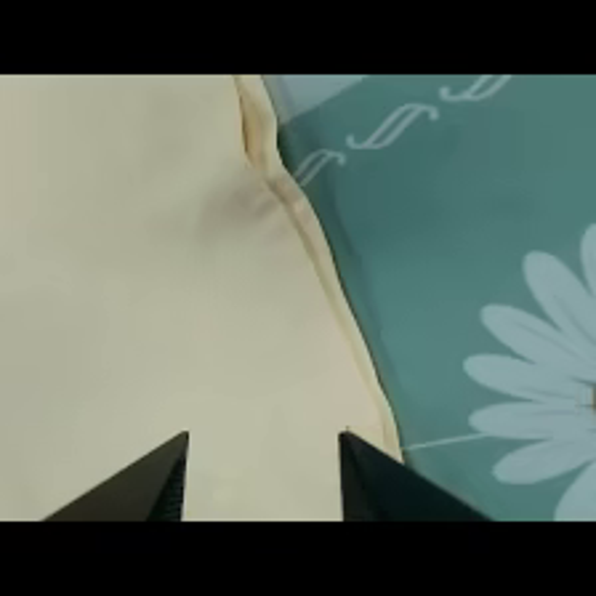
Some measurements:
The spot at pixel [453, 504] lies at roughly 0.140 m from the camera.
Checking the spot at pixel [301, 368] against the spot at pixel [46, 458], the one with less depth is the spot at pixel [301, 368].
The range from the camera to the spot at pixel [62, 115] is 0.283 m.
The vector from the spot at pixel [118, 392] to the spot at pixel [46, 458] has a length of 0.070 m.
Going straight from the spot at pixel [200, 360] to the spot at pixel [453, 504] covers 0.162 m.
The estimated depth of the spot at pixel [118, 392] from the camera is 0.317 m.
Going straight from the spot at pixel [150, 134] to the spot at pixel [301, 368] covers 0.119 m.
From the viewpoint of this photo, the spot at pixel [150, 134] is 0.262 m away.
